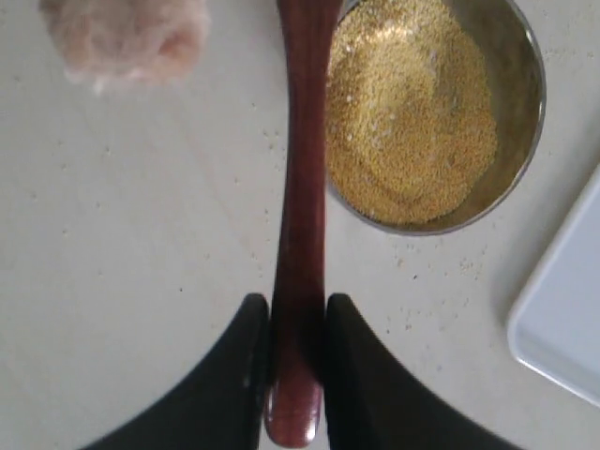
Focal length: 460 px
### how far till the fingertips are even with the wooden spoon
(Unit: cm)
1.3

### Alignment to the wooden spoon, two components please: lateral and vertical. (Unit: cm) Positive means right and up.
+0.3, +7.4

